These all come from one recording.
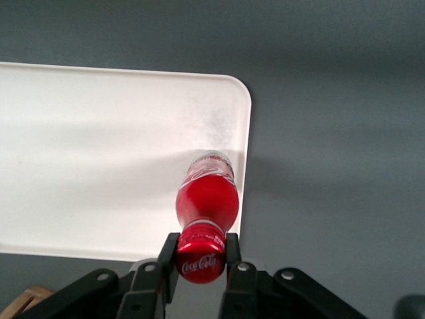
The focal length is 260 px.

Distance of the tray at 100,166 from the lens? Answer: 34.7 centimeters
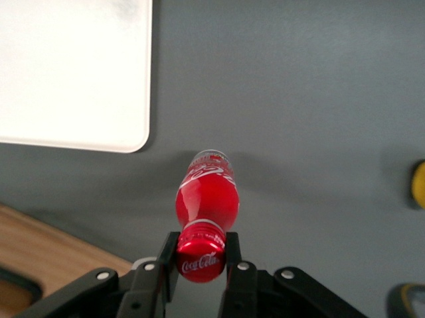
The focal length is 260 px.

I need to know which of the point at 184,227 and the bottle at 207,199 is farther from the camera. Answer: the bottle at 207,199
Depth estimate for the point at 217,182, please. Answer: 19.5 centimeters
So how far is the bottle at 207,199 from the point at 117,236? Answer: 29.5 centimeters
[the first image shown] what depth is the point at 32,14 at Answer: 30.0 centimeters
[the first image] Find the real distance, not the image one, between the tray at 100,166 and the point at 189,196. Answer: 21.3 centimeters
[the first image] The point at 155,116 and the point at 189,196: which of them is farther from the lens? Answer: the point at 155,116
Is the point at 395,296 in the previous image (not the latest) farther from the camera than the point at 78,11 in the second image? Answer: yes
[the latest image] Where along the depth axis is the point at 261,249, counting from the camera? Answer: 42.2 centimeters
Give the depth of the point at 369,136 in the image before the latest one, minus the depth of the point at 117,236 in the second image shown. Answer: -7.7 centimeters
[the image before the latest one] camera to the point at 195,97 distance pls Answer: 32.2 centimeters
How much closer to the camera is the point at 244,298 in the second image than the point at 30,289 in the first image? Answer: 31.5 centimeters
